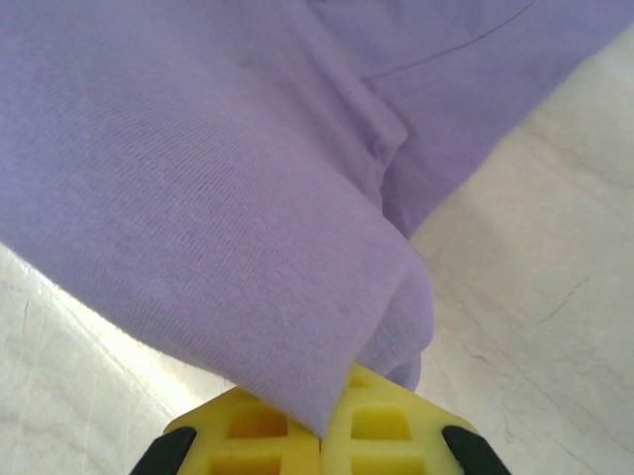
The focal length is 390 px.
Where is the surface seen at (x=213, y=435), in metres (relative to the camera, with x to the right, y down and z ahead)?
(-0.016, 0.032, 0.062)

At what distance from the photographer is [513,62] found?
245 mm

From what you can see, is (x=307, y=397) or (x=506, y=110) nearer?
(x=307, y=397)

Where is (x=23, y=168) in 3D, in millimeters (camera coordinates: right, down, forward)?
(-47, -11, 63)

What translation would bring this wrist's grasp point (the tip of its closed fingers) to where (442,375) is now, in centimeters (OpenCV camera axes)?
(7.6, 4.7, 13.9)

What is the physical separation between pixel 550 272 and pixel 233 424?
237mm

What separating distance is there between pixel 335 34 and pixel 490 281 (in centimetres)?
17.9

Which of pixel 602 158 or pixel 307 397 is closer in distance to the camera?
pixel 307 397

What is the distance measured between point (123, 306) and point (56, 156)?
2.7cm

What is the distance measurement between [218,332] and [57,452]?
0.217 metres

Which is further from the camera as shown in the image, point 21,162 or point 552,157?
point 552,157

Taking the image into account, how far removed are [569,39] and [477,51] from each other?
0.059 meters

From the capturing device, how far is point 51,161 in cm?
6.4

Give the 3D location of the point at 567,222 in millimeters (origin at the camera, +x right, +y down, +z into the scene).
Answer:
(160, -11, 243)

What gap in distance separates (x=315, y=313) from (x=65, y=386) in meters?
0.208

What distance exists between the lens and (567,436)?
0.240 m

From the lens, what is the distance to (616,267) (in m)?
0.246

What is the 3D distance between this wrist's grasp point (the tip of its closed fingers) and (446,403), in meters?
0.172

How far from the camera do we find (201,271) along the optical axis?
0.211 feet

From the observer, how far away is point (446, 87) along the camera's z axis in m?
0.244

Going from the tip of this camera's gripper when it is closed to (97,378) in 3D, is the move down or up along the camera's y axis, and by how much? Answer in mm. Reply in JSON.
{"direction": "down", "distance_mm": 42}

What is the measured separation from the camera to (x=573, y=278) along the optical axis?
24.2cm

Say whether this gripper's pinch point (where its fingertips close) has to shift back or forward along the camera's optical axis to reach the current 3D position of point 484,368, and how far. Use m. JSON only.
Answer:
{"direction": "forward", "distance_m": 0.142}

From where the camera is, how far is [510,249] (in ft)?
0.782

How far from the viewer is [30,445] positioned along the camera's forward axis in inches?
8.23
